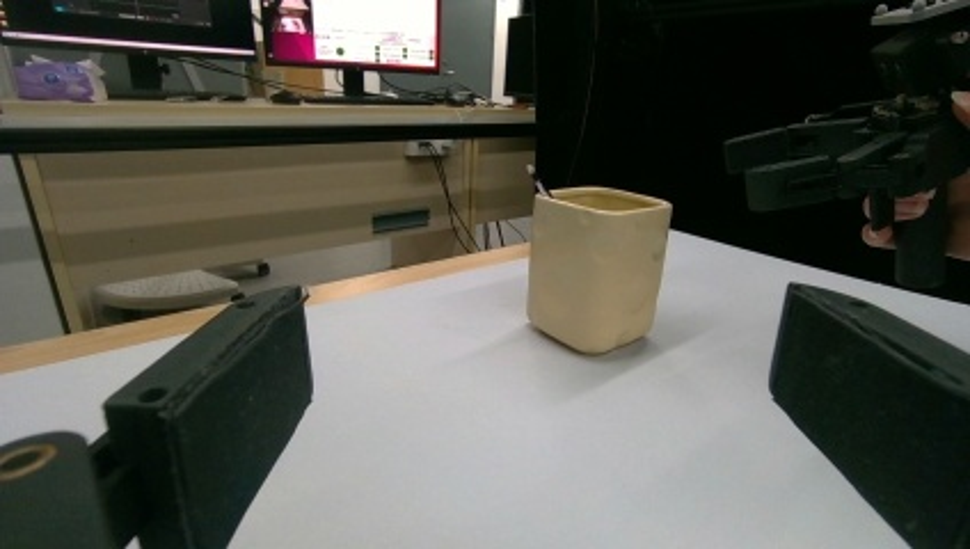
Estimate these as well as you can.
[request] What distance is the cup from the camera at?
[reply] About 337 mm.
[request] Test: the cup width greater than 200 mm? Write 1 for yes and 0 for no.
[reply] 0
